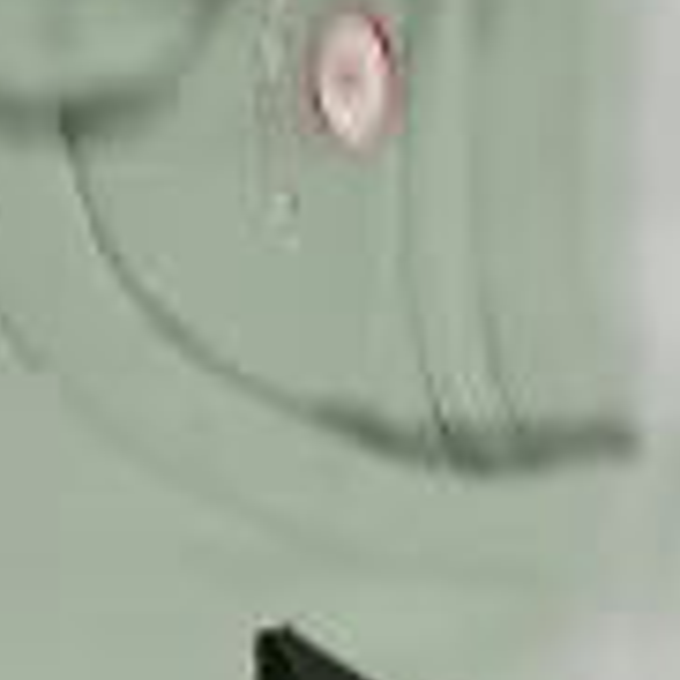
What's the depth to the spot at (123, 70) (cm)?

The depth is 29.5 centimeters.

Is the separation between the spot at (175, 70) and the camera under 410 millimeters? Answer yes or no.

yes

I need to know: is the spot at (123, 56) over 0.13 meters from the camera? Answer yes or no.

yes

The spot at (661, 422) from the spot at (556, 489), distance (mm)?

About 21 millimeters, straight-line.

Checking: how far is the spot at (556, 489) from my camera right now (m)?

0.307 meters.

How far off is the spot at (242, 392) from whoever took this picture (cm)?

The spot at (242, 392) sits about 30.6 centimeters away.

